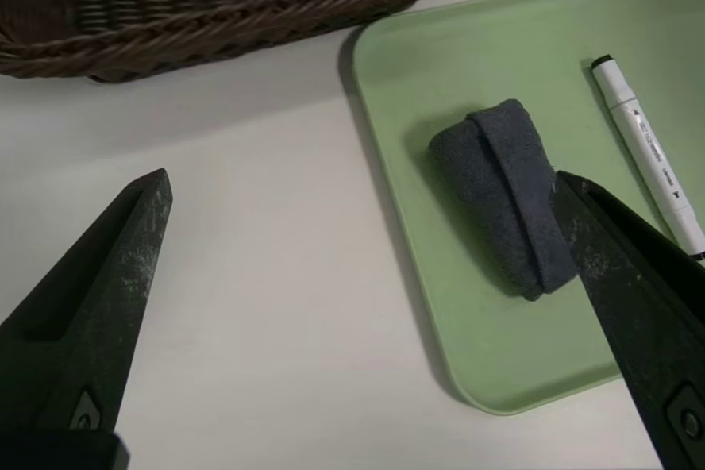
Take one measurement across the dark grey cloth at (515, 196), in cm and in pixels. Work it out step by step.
True size ≈ 11.3 cm
Endpoints: (468, 116), (566, 282)
Size in pixels = √((566 - 468)² + (282 - 116)²) = 193 px
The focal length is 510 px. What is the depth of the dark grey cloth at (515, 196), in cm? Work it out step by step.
Depth = focal length × true size / size in pixels = 510 × 11.3 / 193 = 29.9 cm
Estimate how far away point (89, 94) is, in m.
0.338
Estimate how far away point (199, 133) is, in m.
0.339
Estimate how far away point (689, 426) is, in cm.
7.7
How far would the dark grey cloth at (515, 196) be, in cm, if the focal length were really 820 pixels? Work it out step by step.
Depth = focal length × true size / size in pixels = 820 × 11.3 / 193 = 48.0 cm
